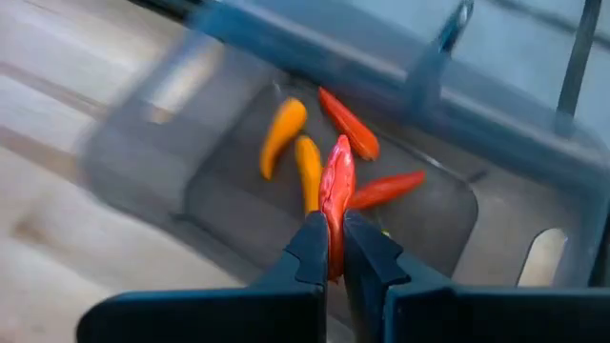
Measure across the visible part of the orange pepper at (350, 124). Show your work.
True size ≈ 6.4 cm
Edge pixels: (320, 87), (377, 158)
Size in the image = √((377 − 320)² + (158 − 87)²) = 91 px
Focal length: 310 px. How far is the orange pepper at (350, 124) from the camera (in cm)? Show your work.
Distance = focal length × true size ÷ size in the image = 310 × 6.4 ÷ 91 = 21.8 cm
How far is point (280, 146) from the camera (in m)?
0.207
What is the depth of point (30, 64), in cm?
22.5
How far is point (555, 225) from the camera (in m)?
0.201
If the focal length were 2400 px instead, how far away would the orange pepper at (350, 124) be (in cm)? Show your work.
Distance = focal length × true size ÷ size in the image = 2400 × 6.4 ÷ 91 = 168.8 cm
